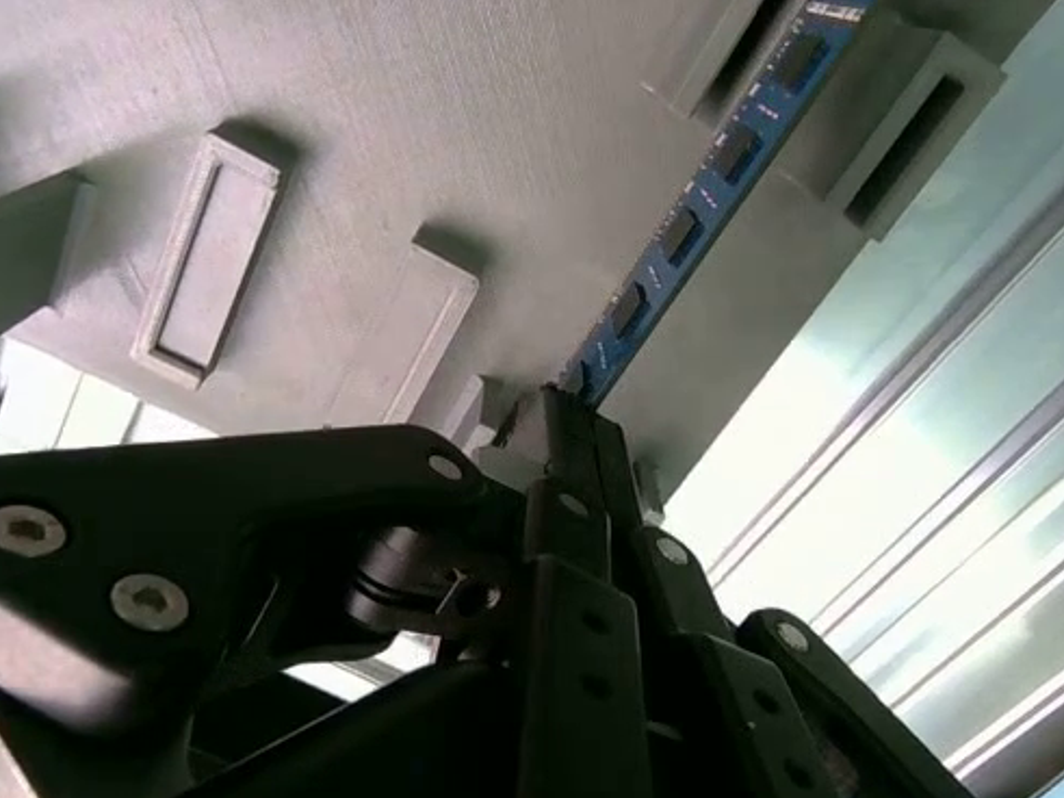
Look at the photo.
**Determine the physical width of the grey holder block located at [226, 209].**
0.7 inches or so.

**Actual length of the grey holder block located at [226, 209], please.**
It's about 2.3 inches long.

